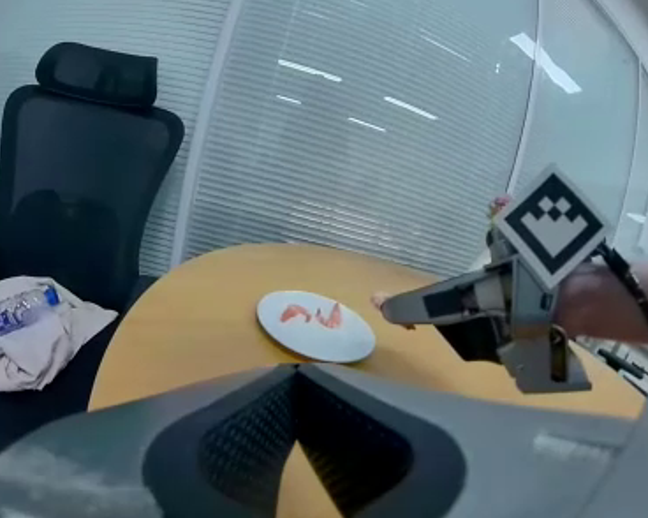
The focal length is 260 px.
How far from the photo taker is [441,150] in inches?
31.75

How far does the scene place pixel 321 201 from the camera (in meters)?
0.797

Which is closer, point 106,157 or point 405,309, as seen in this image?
point 405,309

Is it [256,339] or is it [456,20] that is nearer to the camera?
[256,339]

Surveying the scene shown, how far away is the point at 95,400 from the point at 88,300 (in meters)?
0.620

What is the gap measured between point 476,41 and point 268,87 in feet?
2.434

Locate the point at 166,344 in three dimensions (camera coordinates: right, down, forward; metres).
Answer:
(-0.145, 0.085, 0.221)

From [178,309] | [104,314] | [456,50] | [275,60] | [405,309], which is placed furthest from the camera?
[456,50]

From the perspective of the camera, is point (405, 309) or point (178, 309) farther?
point (178, 309)

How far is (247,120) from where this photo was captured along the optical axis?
0.669 m

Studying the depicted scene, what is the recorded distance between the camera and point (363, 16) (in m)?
0.609

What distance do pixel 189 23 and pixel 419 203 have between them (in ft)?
2.979

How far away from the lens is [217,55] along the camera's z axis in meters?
0.566

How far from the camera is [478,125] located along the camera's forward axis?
798 millimetres

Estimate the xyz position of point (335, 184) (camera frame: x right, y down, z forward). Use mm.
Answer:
(38, -226, 785)

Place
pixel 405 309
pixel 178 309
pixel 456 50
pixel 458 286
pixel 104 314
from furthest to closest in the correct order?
pixel 456 50
pixel 104 314
pixel 178 309
pixel 405 309
pixel 458 286

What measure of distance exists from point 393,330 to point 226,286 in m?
0.257

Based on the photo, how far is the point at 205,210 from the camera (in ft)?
2.425

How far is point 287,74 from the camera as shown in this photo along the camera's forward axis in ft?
2.105

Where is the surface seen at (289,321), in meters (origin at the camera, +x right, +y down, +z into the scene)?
(-0.041, 0.078, 0.324)

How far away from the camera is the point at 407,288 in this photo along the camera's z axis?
638 millimetres

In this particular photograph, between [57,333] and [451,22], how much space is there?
139.6cm

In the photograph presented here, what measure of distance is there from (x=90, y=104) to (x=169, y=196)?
13.38 inches
